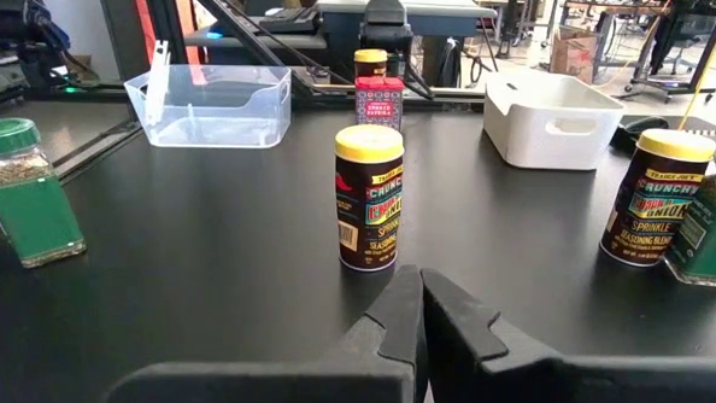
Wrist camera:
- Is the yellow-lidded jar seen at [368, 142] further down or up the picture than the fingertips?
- up
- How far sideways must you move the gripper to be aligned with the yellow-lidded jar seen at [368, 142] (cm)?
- 2.2 cm to the left
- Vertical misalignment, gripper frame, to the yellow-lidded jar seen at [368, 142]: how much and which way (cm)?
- 0.8 cm up
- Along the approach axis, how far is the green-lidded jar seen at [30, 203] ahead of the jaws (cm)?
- 18.5 cm
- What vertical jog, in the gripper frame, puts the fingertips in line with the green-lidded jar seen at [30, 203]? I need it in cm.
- 3.9 cm down
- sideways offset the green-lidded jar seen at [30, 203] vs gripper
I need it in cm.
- 28.1 cm to the left
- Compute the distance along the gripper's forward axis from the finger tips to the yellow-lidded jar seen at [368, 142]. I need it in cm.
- 18.0 cm
